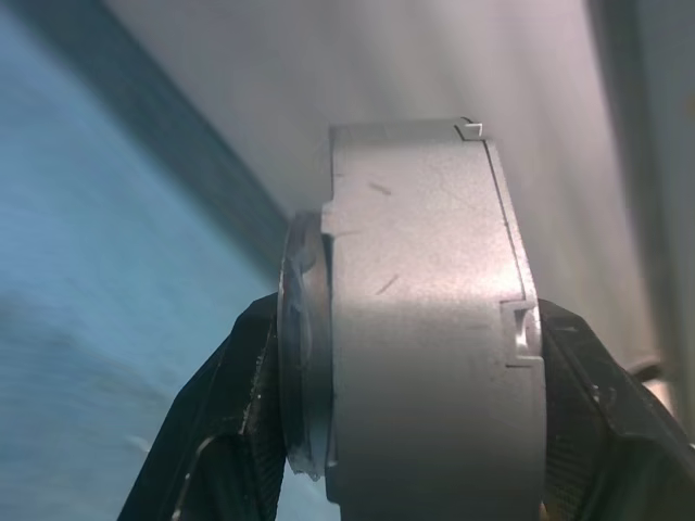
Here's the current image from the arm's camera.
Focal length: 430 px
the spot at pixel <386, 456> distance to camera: 0.06 metres.
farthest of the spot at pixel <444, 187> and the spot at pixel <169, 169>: The spot at pixel <169, 169>.
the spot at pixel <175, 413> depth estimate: 0.06 metres.
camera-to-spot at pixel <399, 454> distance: 0.06 metres.
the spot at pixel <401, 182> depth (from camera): 0.08 metres.
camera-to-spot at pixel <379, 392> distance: 0.06 metres.
